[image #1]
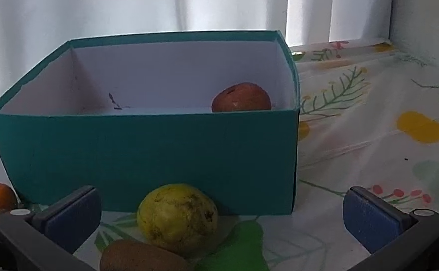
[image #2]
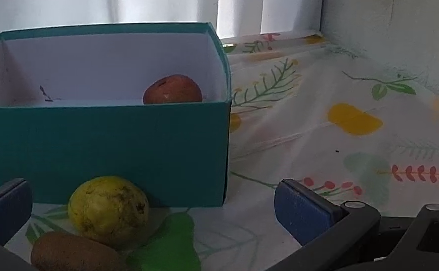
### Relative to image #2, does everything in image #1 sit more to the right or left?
right

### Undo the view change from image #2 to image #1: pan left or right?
right

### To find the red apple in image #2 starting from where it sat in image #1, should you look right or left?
left

